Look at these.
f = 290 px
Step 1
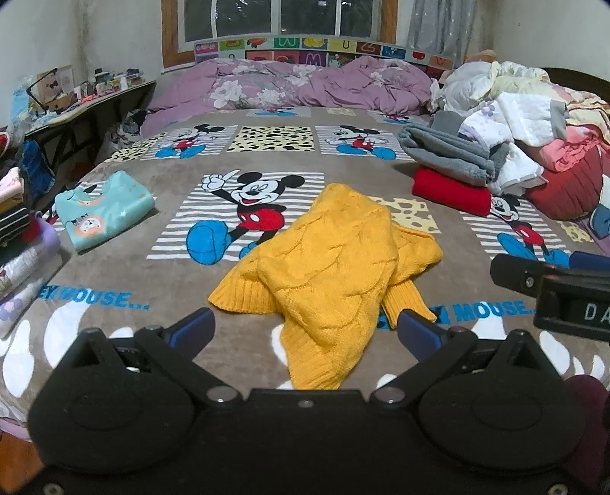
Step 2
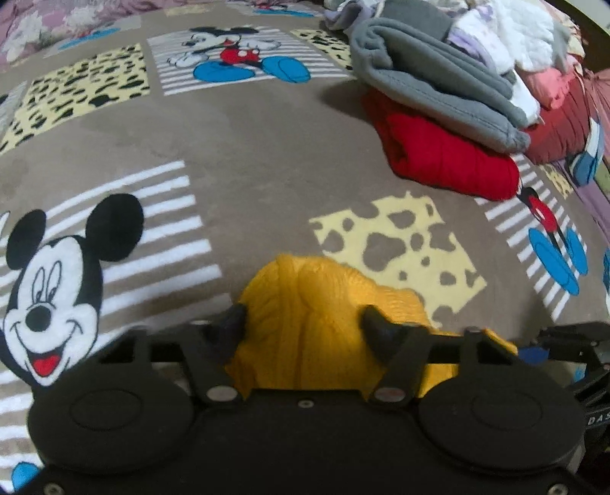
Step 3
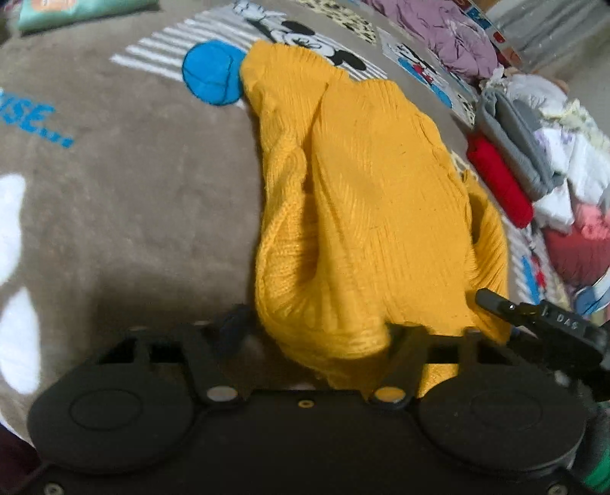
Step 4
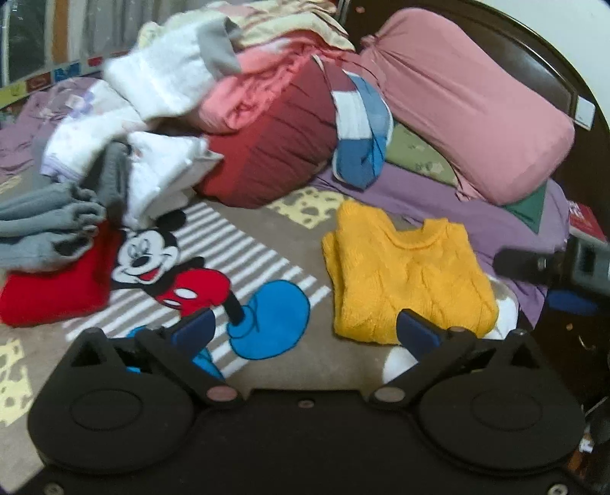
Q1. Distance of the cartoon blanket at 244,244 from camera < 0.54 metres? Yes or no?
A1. yes

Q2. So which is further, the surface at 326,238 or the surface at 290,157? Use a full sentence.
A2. Of the two, the surface at 326,238 and the surface at 290,157, the farther is the surface at 290,157.

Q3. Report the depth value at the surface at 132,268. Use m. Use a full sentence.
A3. The estimated depth of the surface at 132,268 from the camera is 0.336 metres.

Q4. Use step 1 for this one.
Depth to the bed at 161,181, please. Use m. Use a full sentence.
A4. In camera coordinates, the bed at 161,181 has a depth of 0.663 metres.

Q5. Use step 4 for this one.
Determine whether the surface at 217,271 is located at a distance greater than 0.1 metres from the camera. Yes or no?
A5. yes

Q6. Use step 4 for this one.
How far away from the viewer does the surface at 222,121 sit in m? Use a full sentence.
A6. Measured from the camera, the surface at 222,121 is 0.412 metres away.

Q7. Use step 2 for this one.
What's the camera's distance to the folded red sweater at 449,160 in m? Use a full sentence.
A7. The folded red sweater at 449,160 lies at roughly 0.279 metres from the camera.

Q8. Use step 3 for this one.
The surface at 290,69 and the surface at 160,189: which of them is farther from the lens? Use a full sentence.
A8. Of the surface at 290,69 and the surface at 160,189, the camera is farther from the surface at 290,69.

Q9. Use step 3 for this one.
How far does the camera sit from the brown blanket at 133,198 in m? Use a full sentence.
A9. The brown blanket at 133,198 appears at a camera distance of 0.146 metres.

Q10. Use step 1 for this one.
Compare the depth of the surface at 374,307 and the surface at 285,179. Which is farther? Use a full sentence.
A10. Between the surface at 374,307 and the surface at 285,179, the more distant from the lens is the surface at 285,179.

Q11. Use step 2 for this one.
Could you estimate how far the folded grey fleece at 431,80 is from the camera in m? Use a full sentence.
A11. Looking through the camera, the folded grey fleece at 431,80 is about 0.260 metres away.

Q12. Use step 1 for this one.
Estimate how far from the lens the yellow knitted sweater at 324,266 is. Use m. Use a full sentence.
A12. From the lens, the yellow knitted sweater at 324,266 is about 0.328 metres away.

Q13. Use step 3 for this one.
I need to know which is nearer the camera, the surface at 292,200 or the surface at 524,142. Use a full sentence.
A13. Comparing the surface at 292,200 and the surface at 524,142, the smaller distance from the camera belongs to the surface at 292,200.

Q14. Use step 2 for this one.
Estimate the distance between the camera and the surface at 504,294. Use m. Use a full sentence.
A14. The camera sees the surface at 504,294 at a depth of 0.243 metres.

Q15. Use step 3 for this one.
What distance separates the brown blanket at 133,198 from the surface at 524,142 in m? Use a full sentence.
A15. Between the brown blanket at 133,198 and the surface at 524,142, the distance is 0.626 metres.

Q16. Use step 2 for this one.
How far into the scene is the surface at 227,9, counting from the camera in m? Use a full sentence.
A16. The surface at 227,9 appears at a camera distance of 0.626 metres.

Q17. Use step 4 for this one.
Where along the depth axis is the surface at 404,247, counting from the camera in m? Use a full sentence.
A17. The estimated depth of the surface at 404,247 from the camera is 0.335 metres.

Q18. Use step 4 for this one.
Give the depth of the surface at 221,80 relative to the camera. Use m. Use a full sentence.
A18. In camera coordinates, the surface at 221,80 has a depth of 0.398 metres.

